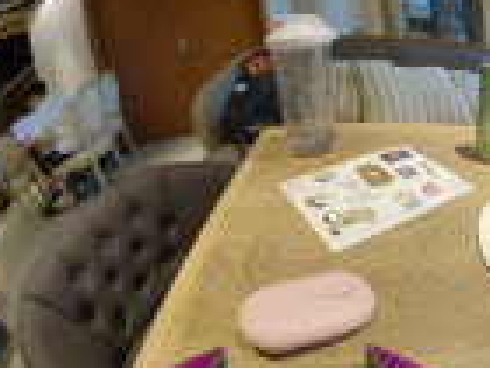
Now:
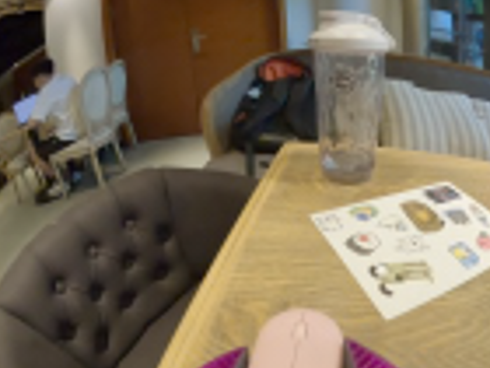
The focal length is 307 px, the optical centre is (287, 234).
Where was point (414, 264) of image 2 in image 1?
[361, 211]
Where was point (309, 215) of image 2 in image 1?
[278, 184]
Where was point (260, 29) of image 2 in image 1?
[243, 25]
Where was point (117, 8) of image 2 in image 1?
[101, 21]
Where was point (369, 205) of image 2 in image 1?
[328, 170]
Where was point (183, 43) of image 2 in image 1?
[170, 47]
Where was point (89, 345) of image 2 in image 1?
[108, 324]
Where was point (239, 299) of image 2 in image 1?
[222, 249]
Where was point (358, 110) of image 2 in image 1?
[314, 95]
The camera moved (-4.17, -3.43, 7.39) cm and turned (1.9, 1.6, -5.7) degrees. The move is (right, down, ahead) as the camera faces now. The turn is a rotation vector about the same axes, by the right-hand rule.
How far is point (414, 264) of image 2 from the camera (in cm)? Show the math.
In image 1: (361, 211)
Lens distortion: too large to triangulate
Estimated depth ≈ 26.5 cm
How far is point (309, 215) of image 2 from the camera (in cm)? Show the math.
In image 1: (278, 184)
Lens distortion: small
Without the rotation = (278, 184) rotated by (-1.9, -1.6, 5.7) degrees = (274, 193)
Parallax in x = 274 − 309 = -35 px
Pixels from centre = 274 − 287 = -13 px
Depth = (focal length × move right − pixels from centre × move ahead) ÷ parallax = (307 × (-4.17) − (-13) × 7.39) ÷ (-35) = (-1280.19 − (-96.07)) ÷ (-35) = -1184.12 ÷ (-35) = 33.8 cm
